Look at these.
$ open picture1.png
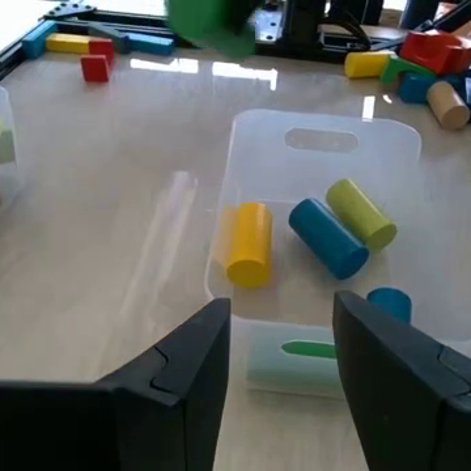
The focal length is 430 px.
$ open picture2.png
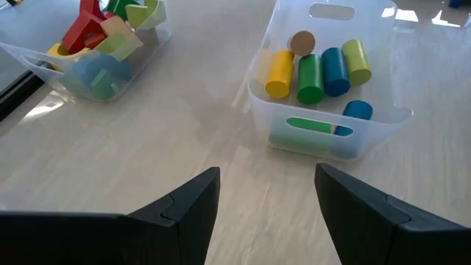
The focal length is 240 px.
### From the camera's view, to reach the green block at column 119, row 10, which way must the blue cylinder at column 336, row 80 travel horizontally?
left

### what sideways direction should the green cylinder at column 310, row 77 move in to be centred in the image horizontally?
left

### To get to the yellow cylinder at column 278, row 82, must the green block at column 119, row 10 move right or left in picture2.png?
right

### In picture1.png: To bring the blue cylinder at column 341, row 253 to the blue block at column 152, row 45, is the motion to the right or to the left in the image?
left

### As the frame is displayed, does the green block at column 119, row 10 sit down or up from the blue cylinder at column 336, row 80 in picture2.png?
up

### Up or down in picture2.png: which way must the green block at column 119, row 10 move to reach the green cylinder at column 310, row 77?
down

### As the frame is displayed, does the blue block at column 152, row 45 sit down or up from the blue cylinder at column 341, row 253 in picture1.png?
up

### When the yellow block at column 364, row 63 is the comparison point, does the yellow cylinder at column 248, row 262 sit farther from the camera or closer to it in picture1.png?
closer

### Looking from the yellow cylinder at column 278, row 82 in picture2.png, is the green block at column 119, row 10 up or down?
up

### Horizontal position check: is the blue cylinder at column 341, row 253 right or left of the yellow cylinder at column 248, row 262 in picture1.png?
right

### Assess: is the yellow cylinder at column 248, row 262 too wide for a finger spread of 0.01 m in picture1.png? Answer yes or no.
yes

